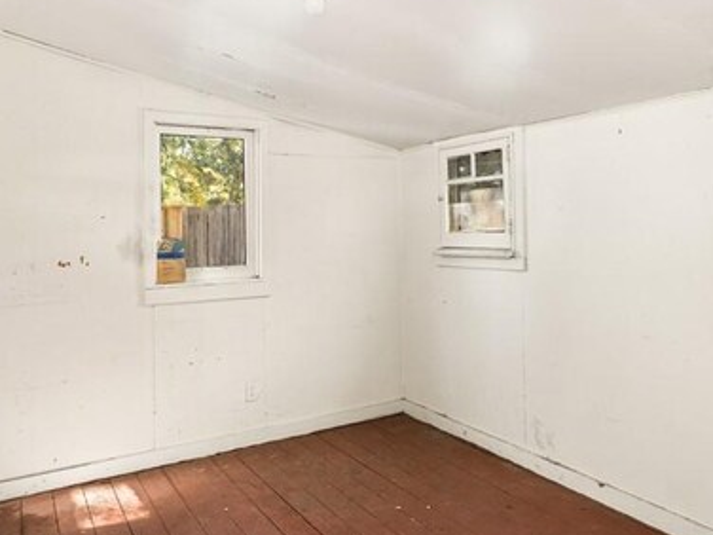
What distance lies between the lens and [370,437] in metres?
3.75

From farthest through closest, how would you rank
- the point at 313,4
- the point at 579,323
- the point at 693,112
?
the point at 579,323 > the point at 693,112 > the point at 313,4

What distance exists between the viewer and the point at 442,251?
3669 millimetres

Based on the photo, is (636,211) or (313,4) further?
(636,211)

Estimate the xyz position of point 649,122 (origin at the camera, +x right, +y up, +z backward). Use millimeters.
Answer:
(1275, 633, -2438)

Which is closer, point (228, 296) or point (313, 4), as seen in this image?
point (313, 4)

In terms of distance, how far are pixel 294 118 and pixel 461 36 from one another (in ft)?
5.82

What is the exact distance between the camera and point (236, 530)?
266cm

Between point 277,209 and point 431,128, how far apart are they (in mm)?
1089

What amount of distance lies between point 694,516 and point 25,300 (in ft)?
10.5

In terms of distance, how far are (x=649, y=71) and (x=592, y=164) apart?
2.15 feet

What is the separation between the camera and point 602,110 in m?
2.64

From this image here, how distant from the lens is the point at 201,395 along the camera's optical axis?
3499 mm

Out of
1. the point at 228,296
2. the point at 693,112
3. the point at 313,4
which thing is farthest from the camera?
the point at 228,296

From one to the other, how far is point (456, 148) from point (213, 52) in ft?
5.22

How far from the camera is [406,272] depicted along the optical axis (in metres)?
4.10

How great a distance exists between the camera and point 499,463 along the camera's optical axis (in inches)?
129

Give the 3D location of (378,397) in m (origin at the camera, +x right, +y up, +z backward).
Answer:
(0.16, -0.89, -4.13)

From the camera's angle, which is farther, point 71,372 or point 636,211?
point 71,372

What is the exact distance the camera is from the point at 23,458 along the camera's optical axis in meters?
3.06

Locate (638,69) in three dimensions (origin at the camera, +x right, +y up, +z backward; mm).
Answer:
(1063, 749, -2101)

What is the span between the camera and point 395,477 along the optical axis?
3150mm

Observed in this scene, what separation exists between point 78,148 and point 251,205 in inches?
40.0
